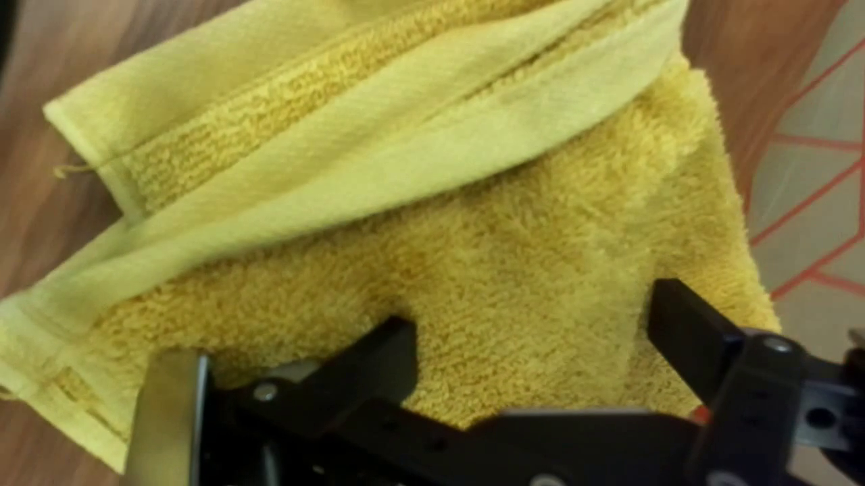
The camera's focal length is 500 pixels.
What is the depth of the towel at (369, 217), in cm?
13.8
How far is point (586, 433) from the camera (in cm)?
9.1
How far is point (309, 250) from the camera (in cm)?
12.9
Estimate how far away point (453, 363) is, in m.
0.15
